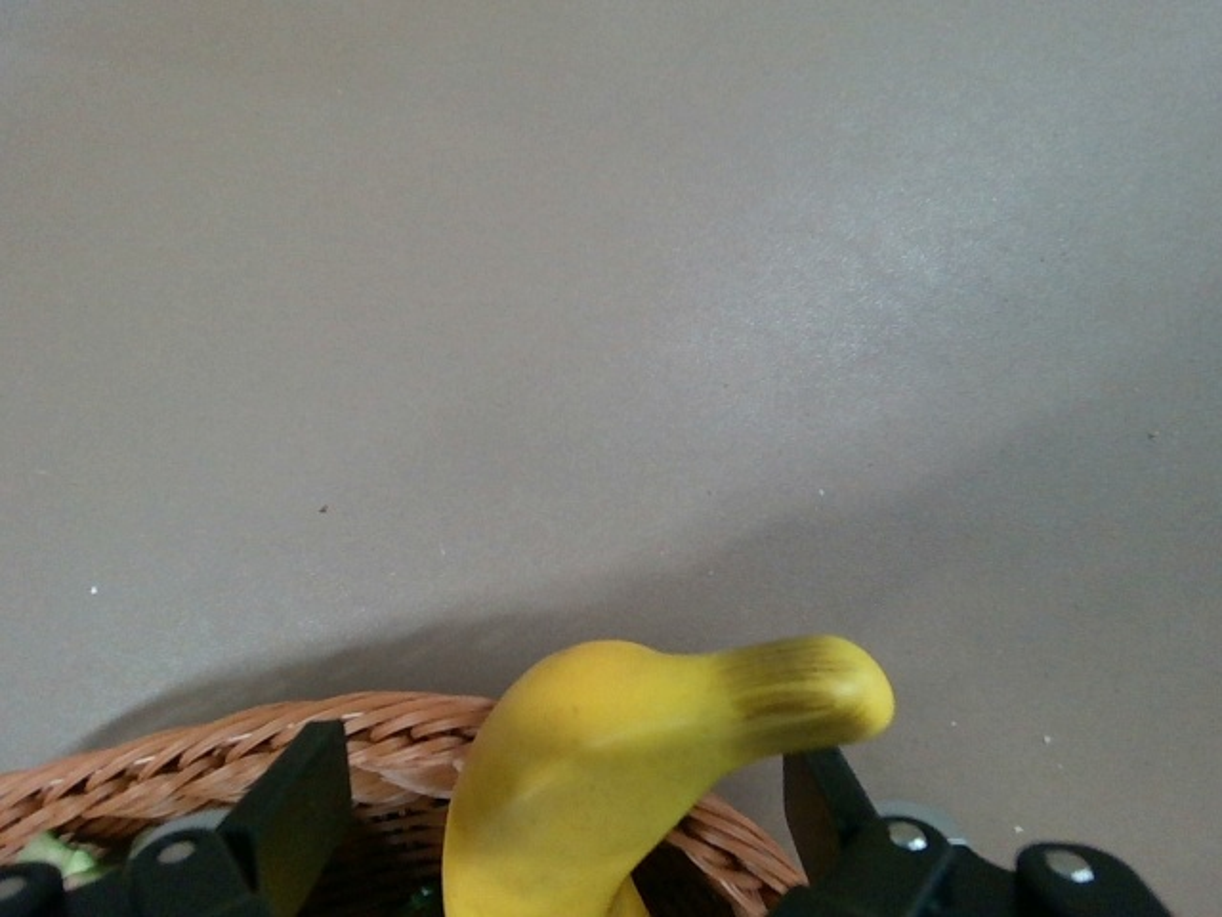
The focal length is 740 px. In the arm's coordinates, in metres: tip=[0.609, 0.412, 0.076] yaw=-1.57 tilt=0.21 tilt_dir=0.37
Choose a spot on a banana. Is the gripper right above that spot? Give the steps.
Banana: at (642, 765)
Going straight down, the gripper lands at: (566, 730)
Error right in the image ≈ 0.018 m
Error up in the image ≈ 0.006 m, ignoring height (the point only appears below the landing spot because of the viewpoint)
Image right, in the arm's axes = (cos(yaw), sin(yaw)) = (cos(-1.57), sin(-1.57)) = (0.001, -1.000)
Image up, in the arm's axes = (-sin(yaw), cos(yaw)) = (1.000, 0.001)
Move = error right × image right + error up × image up = 0.018 × (0.001, -1.000) + 0.006 × (1.000, 0.001) = (0.006, -0.018) m
Goal = tip + move = (0.609, 0.412) + (0.006, -0.018) = (0.615, 0.394) m
Distance to move = √(0.006² + (-0.018)²) = 0.019 m
Lined up (within 0.02 m)? 0.019 < 0.02, so yes
